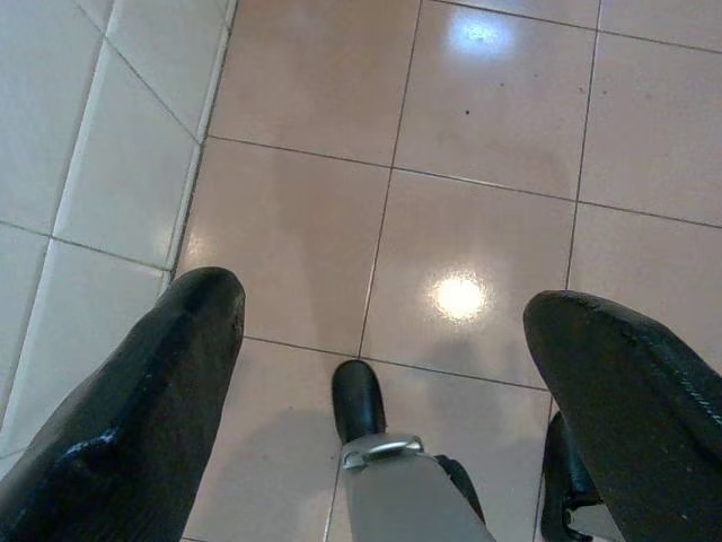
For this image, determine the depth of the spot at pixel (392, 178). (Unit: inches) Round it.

27 in

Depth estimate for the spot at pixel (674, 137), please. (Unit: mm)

701 mm

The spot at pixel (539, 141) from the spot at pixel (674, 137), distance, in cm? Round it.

21 cm

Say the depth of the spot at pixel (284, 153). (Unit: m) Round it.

0.69 m

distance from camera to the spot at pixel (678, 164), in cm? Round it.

70 cm

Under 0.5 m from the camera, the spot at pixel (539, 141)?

No

